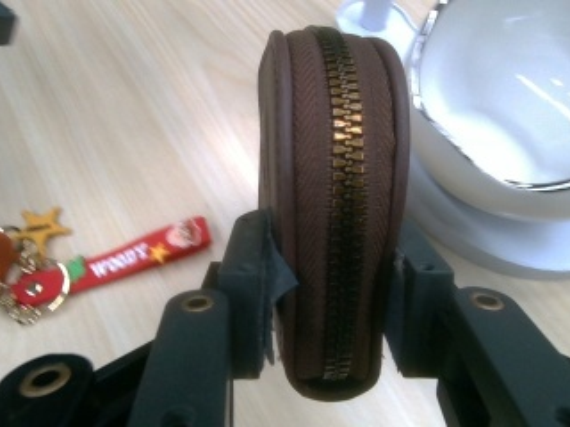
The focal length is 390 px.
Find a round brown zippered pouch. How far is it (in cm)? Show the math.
Location: (333, 93)
Opposite edges: (271, 213), (401, 213)
Size in pixels = 401 − 271 = 130 px
Actual size ≈ 2.8 cm
Depth = focal length × actual size ÷ size in pixels = 390 × 2.8 ÷ 130 = 8.4 cm
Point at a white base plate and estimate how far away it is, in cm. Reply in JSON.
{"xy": [544, 251], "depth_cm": 21.1}
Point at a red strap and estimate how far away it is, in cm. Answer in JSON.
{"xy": [180, 239], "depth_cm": 20.8}
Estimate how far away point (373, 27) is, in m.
0.292
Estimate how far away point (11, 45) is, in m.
0.290
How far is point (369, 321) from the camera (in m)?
0.088
